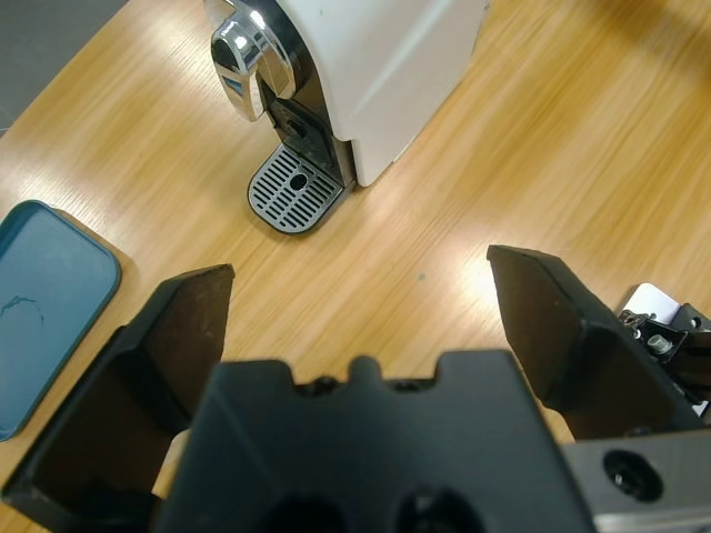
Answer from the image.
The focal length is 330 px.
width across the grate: 8 centimeters.
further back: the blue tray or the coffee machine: The blue tray.
